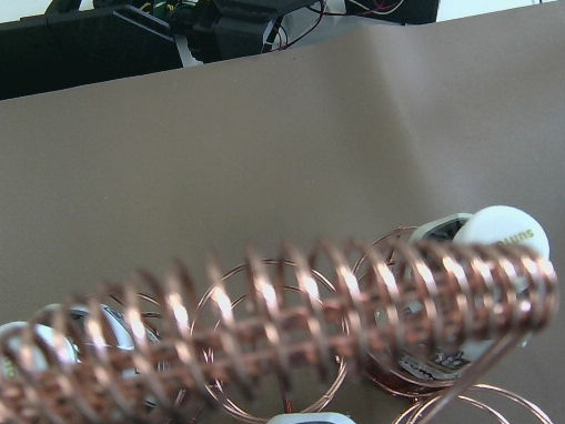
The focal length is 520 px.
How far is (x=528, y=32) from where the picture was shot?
499 millimetres

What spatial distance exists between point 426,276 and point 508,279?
0.092 feet

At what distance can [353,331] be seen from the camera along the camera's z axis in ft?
0.45

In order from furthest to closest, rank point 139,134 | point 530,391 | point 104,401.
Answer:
1. point 139,134
2. point 530,391
3. point 104,401

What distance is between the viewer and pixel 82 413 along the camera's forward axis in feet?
0.44

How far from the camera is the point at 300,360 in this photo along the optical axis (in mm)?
140

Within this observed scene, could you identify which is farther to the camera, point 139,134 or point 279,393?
point 139,134

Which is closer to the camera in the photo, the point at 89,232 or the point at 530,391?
the point at 530,391

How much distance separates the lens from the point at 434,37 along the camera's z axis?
0.50 metres

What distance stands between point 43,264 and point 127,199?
0.278ft

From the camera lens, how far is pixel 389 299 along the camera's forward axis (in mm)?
139

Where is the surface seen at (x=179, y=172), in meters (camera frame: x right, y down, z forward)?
(-0.090, -0.035, 0.451)

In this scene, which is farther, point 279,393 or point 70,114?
point 70,114

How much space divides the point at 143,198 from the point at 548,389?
0.34 m

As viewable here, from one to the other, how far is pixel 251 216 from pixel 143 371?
0.976 ft

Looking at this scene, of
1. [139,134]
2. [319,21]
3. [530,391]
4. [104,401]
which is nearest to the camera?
[104,401]

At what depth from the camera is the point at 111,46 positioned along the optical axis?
0.50 m

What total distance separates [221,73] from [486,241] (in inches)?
14.40

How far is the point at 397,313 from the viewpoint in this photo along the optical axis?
138mm

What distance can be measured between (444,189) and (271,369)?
1.085 ft

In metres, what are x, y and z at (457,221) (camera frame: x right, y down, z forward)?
(0.073, 0.004, 0.215)

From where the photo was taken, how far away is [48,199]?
445 mm

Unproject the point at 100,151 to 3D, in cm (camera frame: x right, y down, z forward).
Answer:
(-16.4, -5.5, 46.3)
